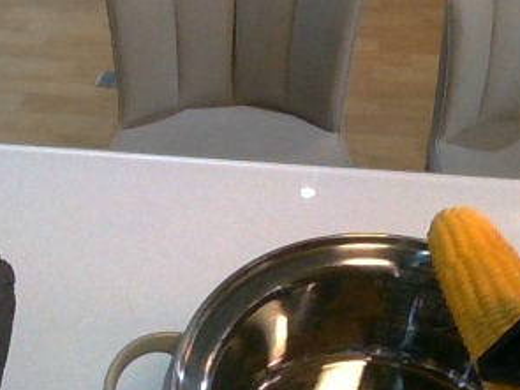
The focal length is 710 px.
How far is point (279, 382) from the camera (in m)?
0.43
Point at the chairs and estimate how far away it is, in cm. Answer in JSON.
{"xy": [238, 11], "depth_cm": 144.0}
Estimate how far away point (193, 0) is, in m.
1.41
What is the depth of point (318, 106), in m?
1.42
